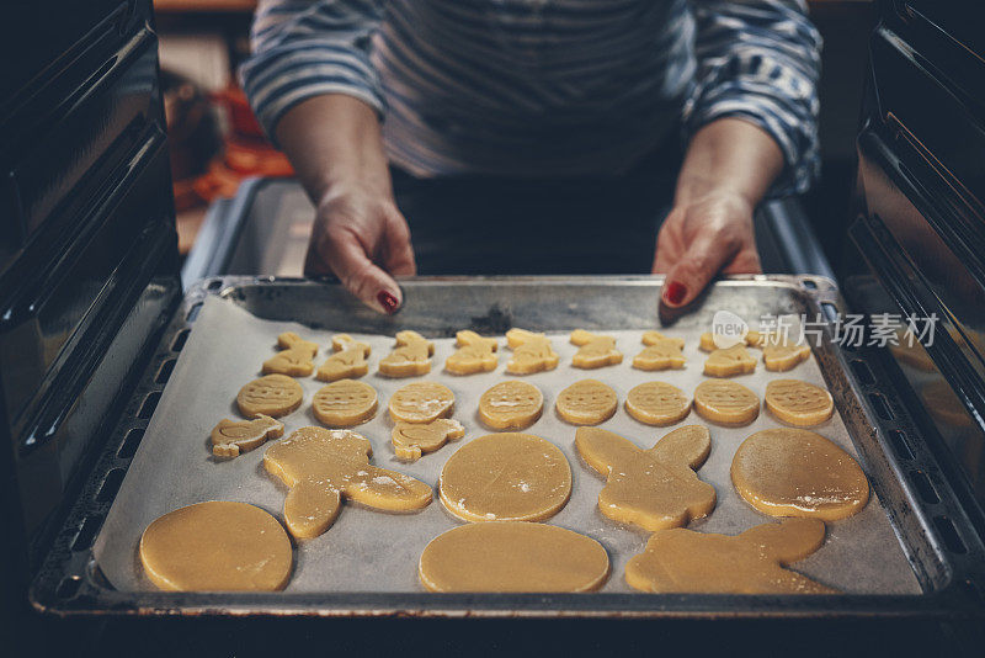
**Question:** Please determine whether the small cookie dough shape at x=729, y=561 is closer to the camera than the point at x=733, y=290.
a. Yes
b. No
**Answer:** a.

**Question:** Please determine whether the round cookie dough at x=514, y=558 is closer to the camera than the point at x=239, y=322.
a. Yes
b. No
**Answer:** a.

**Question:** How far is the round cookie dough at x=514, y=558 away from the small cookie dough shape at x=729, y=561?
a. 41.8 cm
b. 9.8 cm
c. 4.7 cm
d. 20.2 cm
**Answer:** b.

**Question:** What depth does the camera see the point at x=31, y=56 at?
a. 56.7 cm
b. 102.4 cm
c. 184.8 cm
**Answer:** a.

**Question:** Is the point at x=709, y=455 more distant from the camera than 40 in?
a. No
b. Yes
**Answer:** a.

